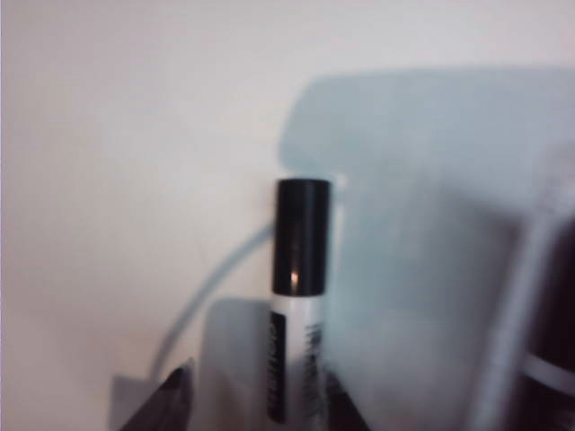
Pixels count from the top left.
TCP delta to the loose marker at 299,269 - 1 cm to the right, 1 cm up, 2 cm forward
